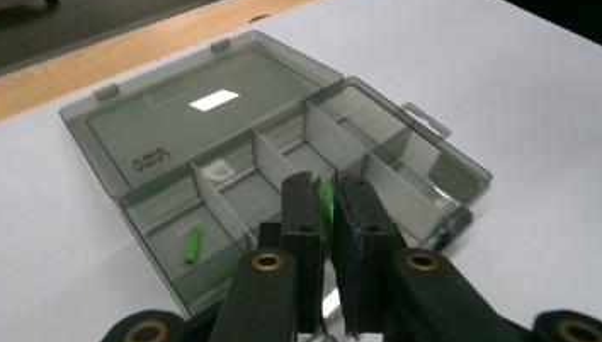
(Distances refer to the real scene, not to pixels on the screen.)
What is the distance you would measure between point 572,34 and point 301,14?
303 millimetres

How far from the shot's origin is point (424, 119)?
0.970 ft

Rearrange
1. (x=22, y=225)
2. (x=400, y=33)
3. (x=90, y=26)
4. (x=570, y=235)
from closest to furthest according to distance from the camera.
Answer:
(x=22, y=225) < (x=570, y=235) < (x=400, y=33) < (x=90, y=26)

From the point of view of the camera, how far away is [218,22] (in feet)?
1.46

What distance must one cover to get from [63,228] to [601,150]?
423 mm

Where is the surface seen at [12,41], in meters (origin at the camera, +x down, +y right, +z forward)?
(-0.494, -1.102, 1.370)

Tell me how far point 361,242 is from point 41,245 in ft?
0.80

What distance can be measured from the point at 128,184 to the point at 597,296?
1.026 ft

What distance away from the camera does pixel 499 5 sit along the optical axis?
1.506 ft

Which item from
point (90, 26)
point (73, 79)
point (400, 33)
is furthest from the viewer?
point (90, 26)

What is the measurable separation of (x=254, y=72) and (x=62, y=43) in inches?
55.26

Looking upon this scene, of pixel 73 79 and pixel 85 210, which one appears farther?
pixel 73 79

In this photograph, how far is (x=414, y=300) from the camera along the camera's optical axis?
0.200 feet

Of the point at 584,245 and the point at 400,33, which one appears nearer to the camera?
the point at 584,245

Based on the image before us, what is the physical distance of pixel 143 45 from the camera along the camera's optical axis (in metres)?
0.41

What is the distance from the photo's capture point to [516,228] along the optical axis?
264 millimetres

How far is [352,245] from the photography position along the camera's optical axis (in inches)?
3.16

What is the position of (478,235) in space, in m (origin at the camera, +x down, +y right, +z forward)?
(0.045, 0.123, 0.259)

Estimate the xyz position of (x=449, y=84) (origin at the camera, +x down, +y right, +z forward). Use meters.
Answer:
(-0.083, 0.143, 0.363)

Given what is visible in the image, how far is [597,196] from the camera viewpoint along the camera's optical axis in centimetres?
28.7

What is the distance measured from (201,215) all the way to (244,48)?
0.19 m

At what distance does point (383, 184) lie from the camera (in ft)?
0.81
